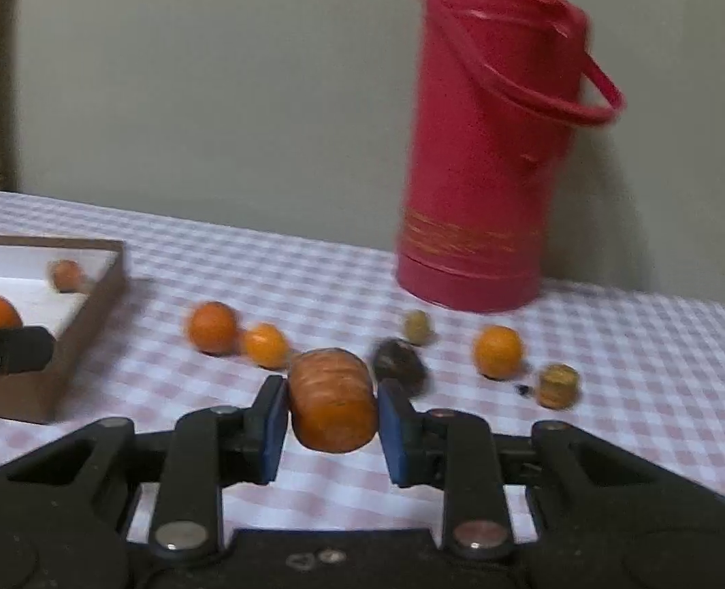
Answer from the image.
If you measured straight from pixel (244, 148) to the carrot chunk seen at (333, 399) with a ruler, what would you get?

22 in

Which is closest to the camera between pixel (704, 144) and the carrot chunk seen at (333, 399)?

the carrot chunk seen at (333, 399)

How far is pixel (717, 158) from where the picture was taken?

19 in

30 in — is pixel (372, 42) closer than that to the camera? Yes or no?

yes

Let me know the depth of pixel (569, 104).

14 in

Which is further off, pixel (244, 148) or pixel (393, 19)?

pixel (244, 148)

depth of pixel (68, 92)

25 in

